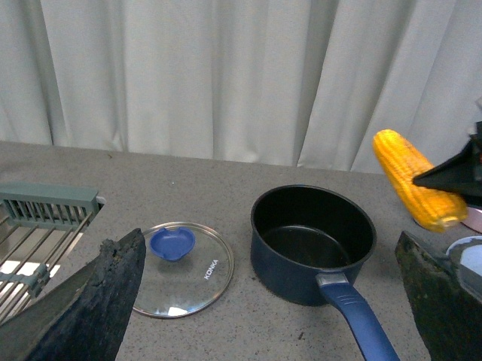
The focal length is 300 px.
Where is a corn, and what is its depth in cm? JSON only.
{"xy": [437, 210], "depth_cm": 28.6}
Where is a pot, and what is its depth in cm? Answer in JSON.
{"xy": [315, 238], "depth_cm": 50.4}
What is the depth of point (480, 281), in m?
0.07
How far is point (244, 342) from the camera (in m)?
0.35
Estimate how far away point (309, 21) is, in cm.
54.1
